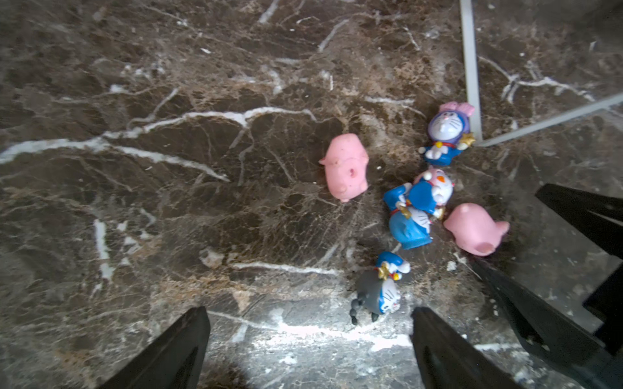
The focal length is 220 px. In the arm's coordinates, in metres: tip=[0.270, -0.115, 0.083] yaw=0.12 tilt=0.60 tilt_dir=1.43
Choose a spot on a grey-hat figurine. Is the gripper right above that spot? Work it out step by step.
Grey-hat figurine: pixel (378, 293)
Spot straight below the gripper: (292, 274)
Offset right in the image: about 0.057 m
Offset up in the image: about -0.008 m
Image right, in the arm's axes = (cos(yaw), sin(yaw)) = (cos(0.12), sin(0.12)) = (0.993, 0.120)
Image up, in the arm's axes = (-sin(yaw), cos(yaw)) = (-0.120, 0.993)
Move = offset right * image right + offset up * image up = 0.057 * (0.993, 0.120) + (-0.008) * (-0.120, 0.993) = (0.058, -0.001) m
Goal = tip + move = (0.270, -0.115) + (0.058, -0.001) = (0.328, -0.116) m
Length of the move = sqrt(0.058^2 + (-0.001)^2) = 0.058 m
Lined up (within 0.02 m)? 0.058 >= 0.02, so no
